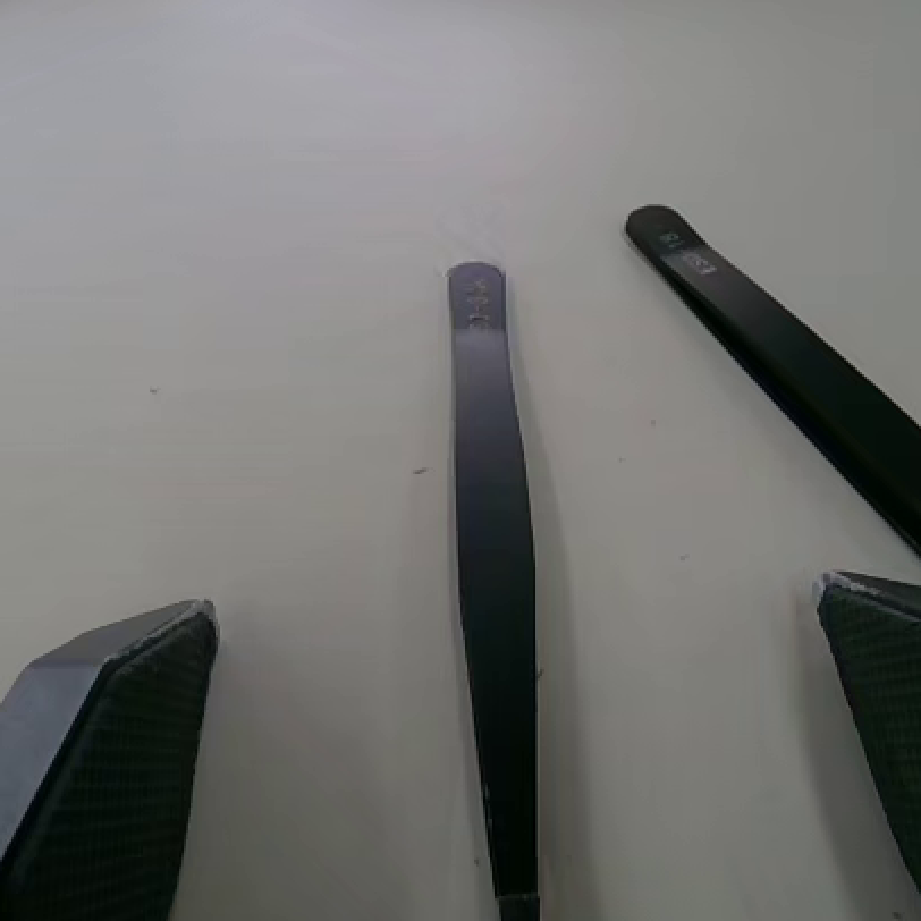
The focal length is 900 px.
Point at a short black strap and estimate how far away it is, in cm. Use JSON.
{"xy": [910, 479], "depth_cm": 11.5}
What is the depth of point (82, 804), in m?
0.065
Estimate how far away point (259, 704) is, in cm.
9.9
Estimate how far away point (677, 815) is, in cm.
9.3
